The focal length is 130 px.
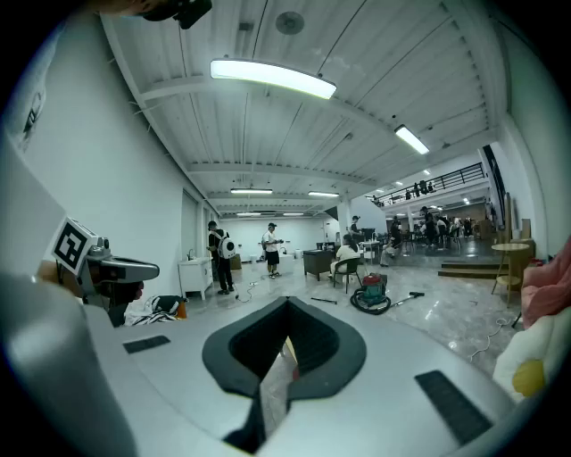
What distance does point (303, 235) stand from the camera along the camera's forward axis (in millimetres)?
5879

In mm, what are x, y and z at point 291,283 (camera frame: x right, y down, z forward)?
(94, 1355, 3300)

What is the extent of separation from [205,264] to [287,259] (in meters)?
2.655

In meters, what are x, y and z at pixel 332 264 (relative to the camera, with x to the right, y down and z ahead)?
(1.001, 0.772, 2.891)

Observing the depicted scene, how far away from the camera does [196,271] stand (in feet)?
7.668

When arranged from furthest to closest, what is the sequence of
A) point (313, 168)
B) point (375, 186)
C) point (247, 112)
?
1. point (375, 186)
2. point (313, 168)
3. point (247, 112)

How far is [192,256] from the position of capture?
2.795 meters

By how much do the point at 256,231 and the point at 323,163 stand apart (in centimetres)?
368.0

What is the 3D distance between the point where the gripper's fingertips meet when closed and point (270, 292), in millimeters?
2991

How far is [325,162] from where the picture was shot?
9.909 ft

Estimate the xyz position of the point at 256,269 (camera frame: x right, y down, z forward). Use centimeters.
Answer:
(-127.5, 159.9, 534.7)

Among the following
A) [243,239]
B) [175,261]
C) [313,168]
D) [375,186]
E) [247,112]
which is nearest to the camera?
[247,112]

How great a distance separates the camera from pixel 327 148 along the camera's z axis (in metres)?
2.474

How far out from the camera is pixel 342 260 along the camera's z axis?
2.460 m

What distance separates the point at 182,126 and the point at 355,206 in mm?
5630

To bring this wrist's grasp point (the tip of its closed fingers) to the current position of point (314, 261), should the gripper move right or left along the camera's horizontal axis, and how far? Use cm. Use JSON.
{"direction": "right", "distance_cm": 70.4}

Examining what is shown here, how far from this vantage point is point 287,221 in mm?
5701

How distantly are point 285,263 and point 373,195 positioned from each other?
14.855ft

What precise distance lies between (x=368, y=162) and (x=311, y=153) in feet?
5.235

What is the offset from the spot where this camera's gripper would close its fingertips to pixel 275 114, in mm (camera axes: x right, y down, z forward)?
(-173, -1734, 1500)

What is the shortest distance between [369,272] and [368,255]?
1.061m

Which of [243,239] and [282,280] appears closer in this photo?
[282,280]

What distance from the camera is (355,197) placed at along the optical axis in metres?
4.874

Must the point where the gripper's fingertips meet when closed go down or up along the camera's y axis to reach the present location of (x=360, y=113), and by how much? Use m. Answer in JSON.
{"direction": "up", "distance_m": 1.704}

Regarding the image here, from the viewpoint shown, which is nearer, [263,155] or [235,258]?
[263,155]

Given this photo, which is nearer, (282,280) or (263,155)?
(263,155)

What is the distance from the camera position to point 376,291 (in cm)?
172.0
